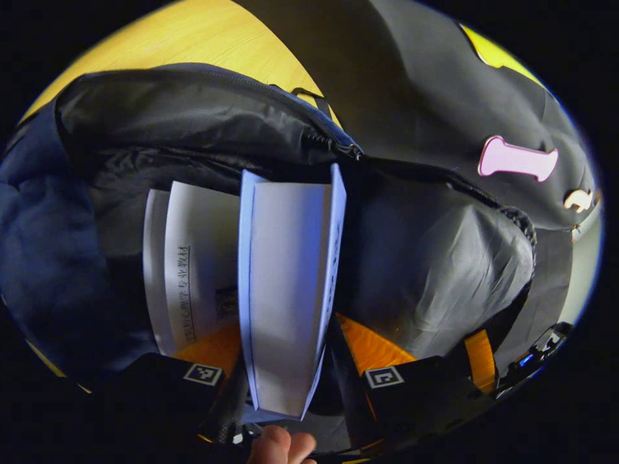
Say which is nearer to the lens: the surface at (302, 327) or the surface at (394, 111). surface at (302, 327)
Say which is nearer to the lens: the surface at (313, 80) or the surface at (309, 214). surface at (309, 214)
please estimate depth for the surface at (311, 248)
I need it in millimeters. No need to be exact. Leave out the unit. 68
Please give distance of the surface at (247, 182) from the surface at (311, 248). I need it in millimeters. No need to be exact. Leave out the unit. 33
The surface at (218, 352) — depth in millimeters? No need to be exact. Leave out the unit. 74
What depth does the camera see the surface at (247, 182) at in millimeters? No need to be exact. Leave out the unit. 65
In the actual world, the surface at (302, 327) is how far from the surface at (313, 80) in millimeters? No need to be exact. Leave out the unit. 466
